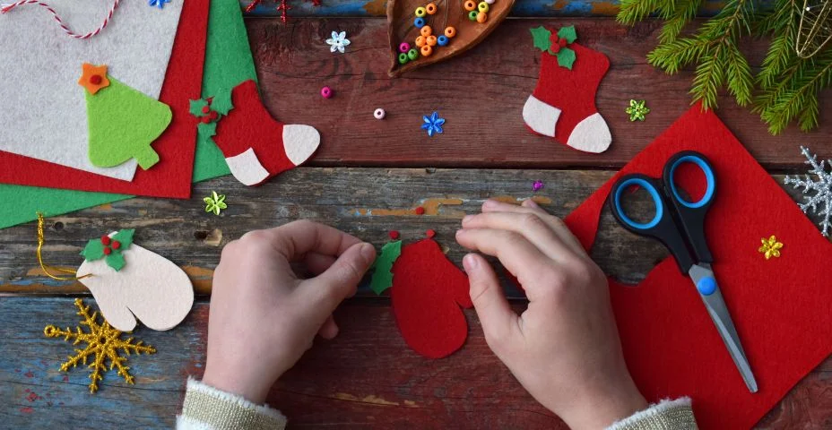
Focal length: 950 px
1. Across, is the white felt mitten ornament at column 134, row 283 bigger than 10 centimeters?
No
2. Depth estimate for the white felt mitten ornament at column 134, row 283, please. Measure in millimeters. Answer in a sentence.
The range from the camera to the white felt mitten ornament at column 134, row 283 is 656 millimeters.
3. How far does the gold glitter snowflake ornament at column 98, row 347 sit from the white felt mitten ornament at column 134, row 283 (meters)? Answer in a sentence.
A straight line from the white felt mitten ornament at column 134, row 283 to the gold glitter snowflake ornament at column 98, row 347 would be 0.050 meters long.
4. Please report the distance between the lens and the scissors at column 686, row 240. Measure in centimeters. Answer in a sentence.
The camera sees the scissors at column 686, row 240 at a depth of 64.6 centimeters.
